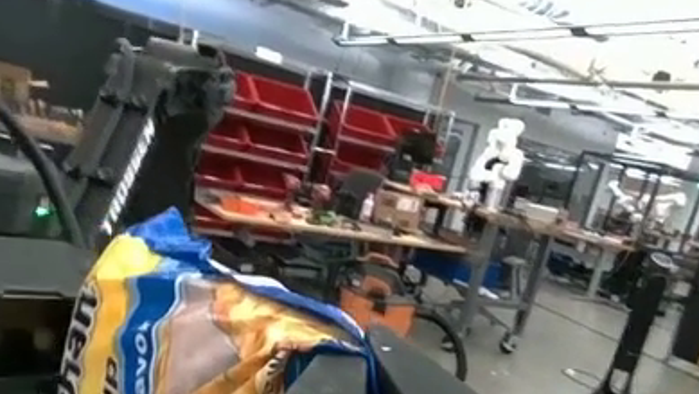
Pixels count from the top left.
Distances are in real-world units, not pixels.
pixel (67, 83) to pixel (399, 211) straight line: 2.65 m
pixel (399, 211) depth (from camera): 3.93 m
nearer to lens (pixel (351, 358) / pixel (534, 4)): Pixel (351, 358)
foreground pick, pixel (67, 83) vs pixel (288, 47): Pixel (67, 83)
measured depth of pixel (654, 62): 5.38 m
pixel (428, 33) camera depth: 5.66 m
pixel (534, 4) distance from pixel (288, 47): 2.19 m
